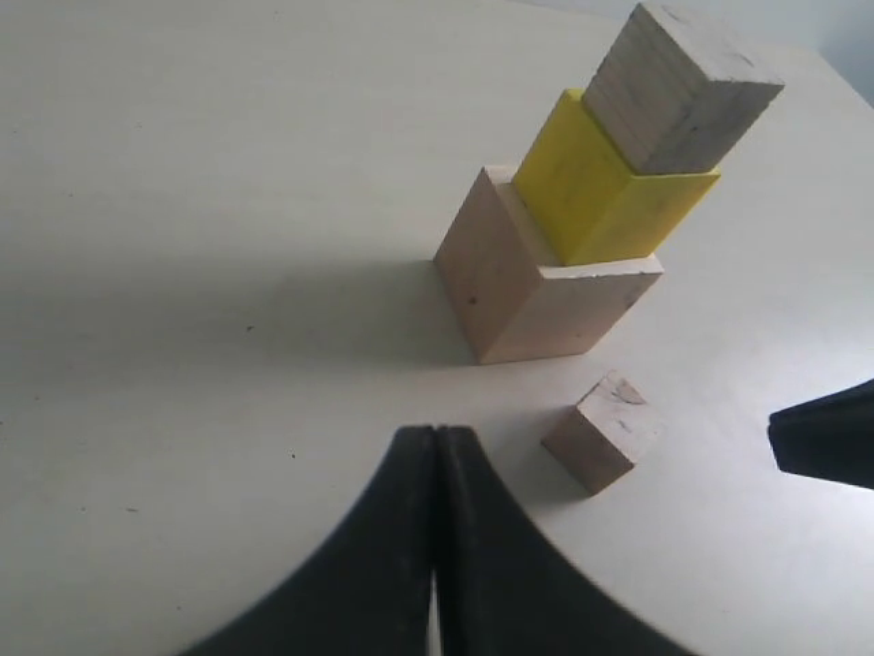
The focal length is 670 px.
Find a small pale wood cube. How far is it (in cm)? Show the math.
Position in the image: (608, 431)
Edges: (567, 471), (642, 399)
Size in the image = sqrt((642 - 567)**2 + (471 - 399)**2) = 104 px
Real size ~ 5.4 cm
Depth = focal length * real size / size in the image = 670 * 5.4 / 104 = 34.8 cm
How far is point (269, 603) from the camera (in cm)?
6.6
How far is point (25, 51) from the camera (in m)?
0.397
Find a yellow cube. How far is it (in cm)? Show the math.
Position in the image: (598, 212)
Edges: (529, 151), (668, 233)
Size in the image = sqrt((668 - 529)**2 + (233 - 151)**2) = 161 px
Real size ~ 8.0 cm
Depth = focal length * real size / size in the image = 670 * 8.0 / 161 = 33.3 cm
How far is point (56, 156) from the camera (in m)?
0.359
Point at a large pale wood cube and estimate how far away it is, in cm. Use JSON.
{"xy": [523, 306], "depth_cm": 33.5}
